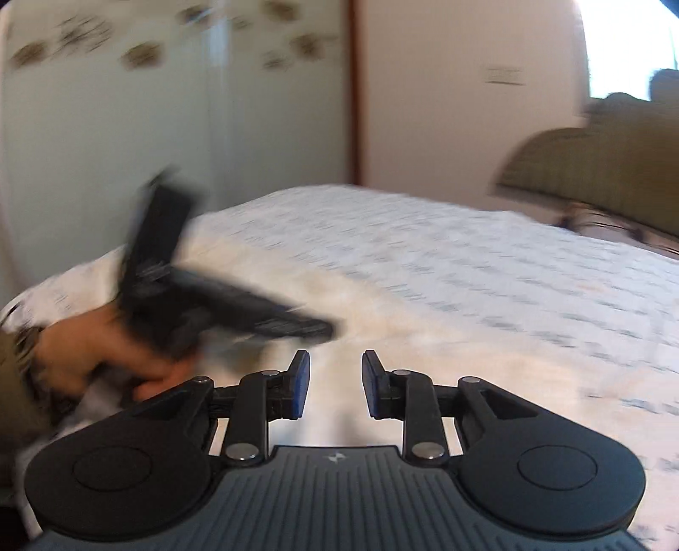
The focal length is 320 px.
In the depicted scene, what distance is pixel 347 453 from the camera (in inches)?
2.24

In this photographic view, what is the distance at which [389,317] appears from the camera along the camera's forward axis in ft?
1.05

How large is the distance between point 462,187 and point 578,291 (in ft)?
3.96

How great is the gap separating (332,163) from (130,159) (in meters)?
1.06

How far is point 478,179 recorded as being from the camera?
1389 millimetres

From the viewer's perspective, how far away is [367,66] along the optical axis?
1462 millimetres

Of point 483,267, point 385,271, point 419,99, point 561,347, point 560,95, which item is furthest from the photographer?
point 419,99

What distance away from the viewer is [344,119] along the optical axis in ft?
5.11

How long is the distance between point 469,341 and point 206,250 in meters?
0.45

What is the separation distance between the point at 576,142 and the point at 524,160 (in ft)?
0.91

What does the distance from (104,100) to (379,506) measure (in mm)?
1079

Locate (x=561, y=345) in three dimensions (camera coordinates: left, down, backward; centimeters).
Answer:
(-24.9, 6.7, -29.1)

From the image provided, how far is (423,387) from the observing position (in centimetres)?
8.7

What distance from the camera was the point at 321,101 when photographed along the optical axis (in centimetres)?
138.4

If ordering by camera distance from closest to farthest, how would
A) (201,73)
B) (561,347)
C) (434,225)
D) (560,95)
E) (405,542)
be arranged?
1. (405,542)
2. (561,347)
3. (434,225)
4. (201,73)
5. (560,95)

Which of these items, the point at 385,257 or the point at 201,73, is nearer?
the point at 385,257

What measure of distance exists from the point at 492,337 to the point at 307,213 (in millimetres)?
510

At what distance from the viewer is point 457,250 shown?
52.7 cm

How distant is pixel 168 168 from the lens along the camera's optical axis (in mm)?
880

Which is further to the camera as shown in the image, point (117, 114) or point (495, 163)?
point (495, 163)

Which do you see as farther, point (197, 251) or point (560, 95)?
point (560, 95)

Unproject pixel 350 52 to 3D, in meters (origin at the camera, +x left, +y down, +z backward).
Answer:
(-0.051, -1.302, -1.410)

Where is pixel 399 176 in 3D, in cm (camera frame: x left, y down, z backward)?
(-32.1, -60.5, -165.1)
